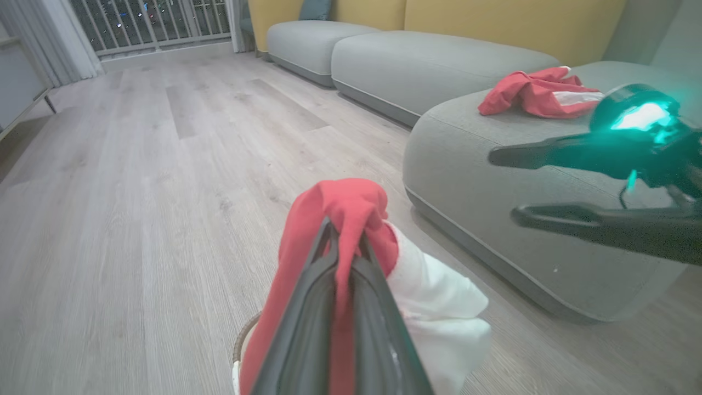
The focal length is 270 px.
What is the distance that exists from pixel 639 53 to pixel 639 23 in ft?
0.403

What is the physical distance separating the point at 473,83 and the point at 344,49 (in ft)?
3.115

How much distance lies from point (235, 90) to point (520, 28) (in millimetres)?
1936

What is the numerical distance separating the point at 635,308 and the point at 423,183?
0.495m

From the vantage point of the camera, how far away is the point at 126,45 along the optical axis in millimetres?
3068

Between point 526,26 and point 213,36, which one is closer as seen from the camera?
point 526,26

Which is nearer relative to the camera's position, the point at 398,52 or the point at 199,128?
the point at 398,52

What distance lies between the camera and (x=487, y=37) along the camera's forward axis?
4.783 feet

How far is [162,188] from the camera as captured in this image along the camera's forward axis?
105.1 cm

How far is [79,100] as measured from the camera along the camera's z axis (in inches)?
82.14

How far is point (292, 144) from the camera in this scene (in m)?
1.322

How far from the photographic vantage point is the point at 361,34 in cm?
182.9

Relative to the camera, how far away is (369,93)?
1.529 meters

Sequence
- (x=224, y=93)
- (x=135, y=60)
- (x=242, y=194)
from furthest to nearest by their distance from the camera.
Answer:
1. (x=135, y=60)
2. (x=224, y=93)
3. (x=242, y=194)

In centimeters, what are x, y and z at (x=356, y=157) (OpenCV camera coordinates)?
(3.7, -13.6, 119.3)

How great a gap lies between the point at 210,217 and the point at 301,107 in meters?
1.050

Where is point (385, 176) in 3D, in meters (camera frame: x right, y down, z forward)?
(0.146, -0.045, 1.059)

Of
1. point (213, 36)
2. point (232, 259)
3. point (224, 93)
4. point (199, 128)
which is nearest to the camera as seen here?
point (232, 259)

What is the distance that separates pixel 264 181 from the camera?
1.067 meters

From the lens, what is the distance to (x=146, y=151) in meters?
1.312

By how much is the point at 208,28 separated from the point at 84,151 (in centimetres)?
293.0

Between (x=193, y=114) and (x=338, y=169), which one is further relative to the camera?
(x=193, y=114)

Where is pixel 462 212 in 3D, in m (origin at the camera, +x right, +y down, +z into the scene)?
(0.277, 0.060, 0.648)
